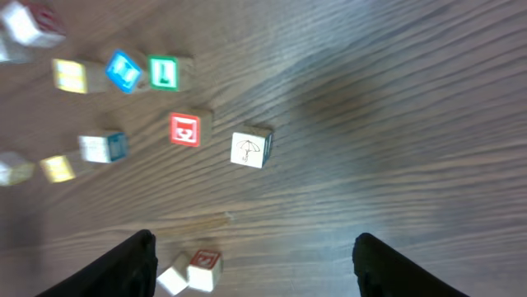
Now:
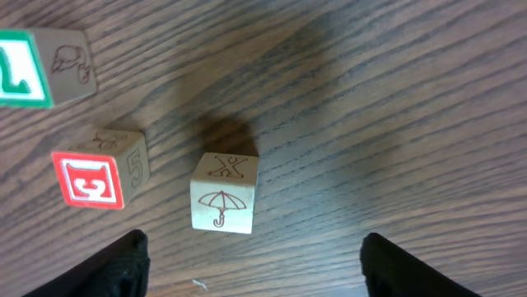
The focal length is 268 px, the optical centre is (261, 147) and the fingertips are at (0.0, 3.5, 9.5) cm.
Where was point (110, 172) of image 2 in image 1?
[196, 125]
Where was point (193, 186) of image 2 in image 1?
[234, 135]
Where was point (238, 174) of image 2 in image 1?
[258, 134]
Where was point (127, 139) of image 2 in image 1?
[204, 112]
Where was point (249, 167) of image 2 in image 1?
[265, 132]
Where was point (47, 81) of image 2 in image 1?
[178, 79]
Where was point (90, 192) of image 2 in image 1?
[183, 136]
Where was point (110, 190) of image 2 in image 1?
[194, 135]
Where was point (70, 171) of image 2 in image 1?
[176, 123]
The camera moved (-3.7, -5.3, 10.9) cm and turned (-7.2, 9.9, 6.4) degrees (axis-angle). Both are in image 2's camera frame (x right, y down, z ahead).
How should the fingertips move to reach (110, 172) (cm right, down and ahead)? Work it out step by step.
Match in image 1: (196, 125)
Lens distortion: small
Corrected for the turn = (196, 125) rotated by (7.2, -9.9, -6.4) degrees = (138, 99)
Disparity in y = 99 − 172 = -73 px
Pixels from centre = 99 − 147 = -48 px
Depth = (focal length × move down − pixels from centre × move ahead) / disparity = (268 × (-5.3) − (-48) × 10.9) / (-73) = (-1420.4 − (-523.2)) / (-73) = -897.2 / (-73) = 12.3 cm
Right of the camera = (x − centre x) × depth / focal length = (110 − 261) × 12.3 / 268 = -6.9 cm
Down from the camera = (y − centre y) × depth / focal length = (172 − 147) × 12.3 / 268 = 1.1 cm
Offset = (right, down, depth) − fingertips = (-6.9, 1.1, 12.3) − (0.0, 3.5, 9.5) = (-6.9, -2.4, 2.8) cm
Would the fingertips close on that exact spot? no
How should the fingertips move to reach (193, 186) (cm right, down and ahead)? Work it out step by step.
Match in image 1: (234, 135)
Lens distortion: small
Corrected for the turn = (234, 135) rotated by (7.2, -9.9, -6.4) degrees = (182, 106)
Disparity in y = 106 − 186 = -80 px
Pixels from centre = 106 − 147 = -41 px
Depth = (focal length × move down − pixels from centre × move ahead) / disparity = (268 × (-5.3) − (-41) × 10.9) / (-80) = (-1420.4 − (-446.9)) / (-80) = -973.5 / (-80) = 12.2 cm
Right of the camera = (x − centre x) × depth / focal length = (193 − 261) × 12.2 / 268 = -3.1 cm
Down from the camera = (y − centre y) × depth / focal length = (186 − 147) × 12.2 / 268 = 1.8 cm
Offset = (right, down, depth) − fingertips = (-3.1, 1.8, 12.2) − (0.0, 3.5, 9.5) = (-3.1, -1.7, 2.7) cm
Would the fingertips close on that exact spot? no
